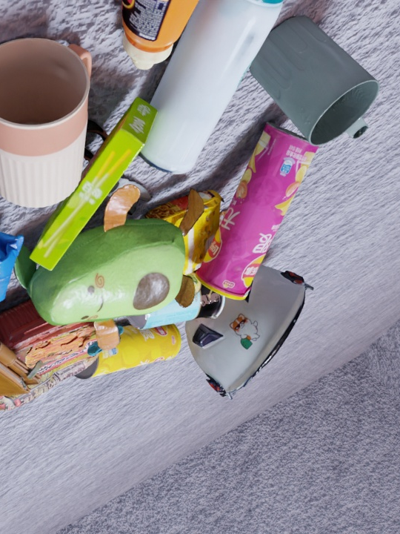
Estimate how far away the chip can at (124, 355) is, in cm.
109.3
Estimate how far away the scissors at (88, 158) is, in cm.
70.0
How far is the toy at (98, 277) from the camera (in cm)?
76.1
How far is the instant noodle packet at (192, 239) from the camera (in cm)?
87.7
